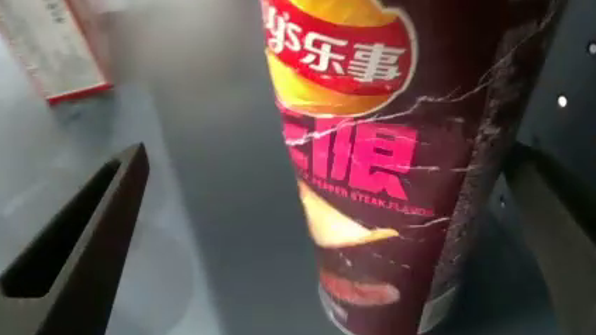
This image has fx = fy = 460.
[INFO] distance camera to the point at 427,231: 12.2 cm
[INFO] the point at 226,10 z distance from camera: 37.6 cm
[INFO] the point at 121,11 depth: 38.5 cm
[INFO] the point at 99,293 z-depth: 9.2 cm
